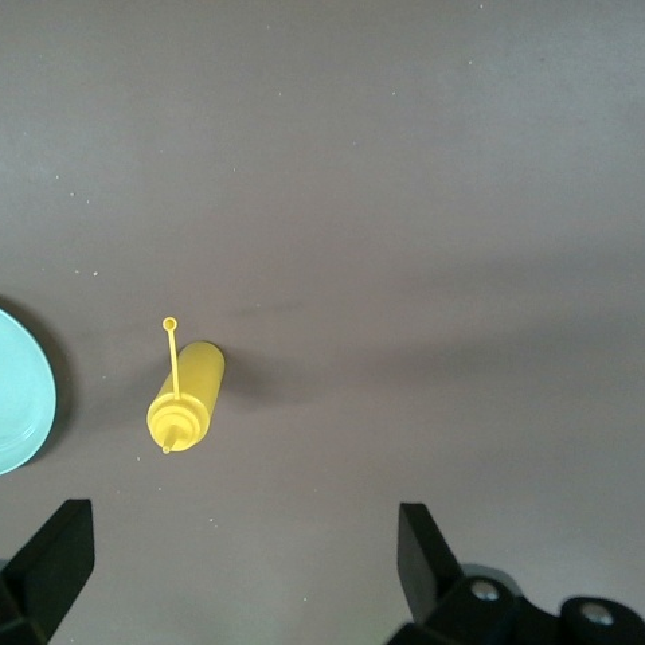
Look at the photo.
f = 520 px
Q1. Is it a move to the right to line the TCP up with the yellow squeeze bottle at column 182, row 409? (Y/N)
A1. N.

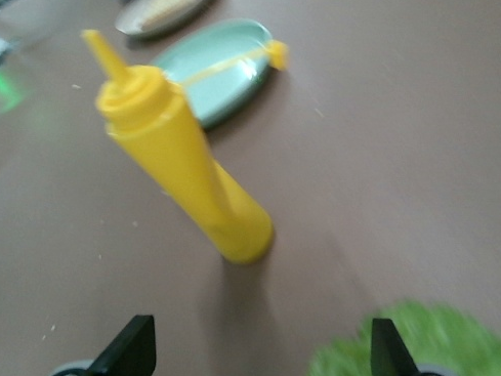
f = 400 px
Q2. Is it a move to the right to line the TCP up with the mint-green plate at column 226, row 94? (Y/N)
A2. N.

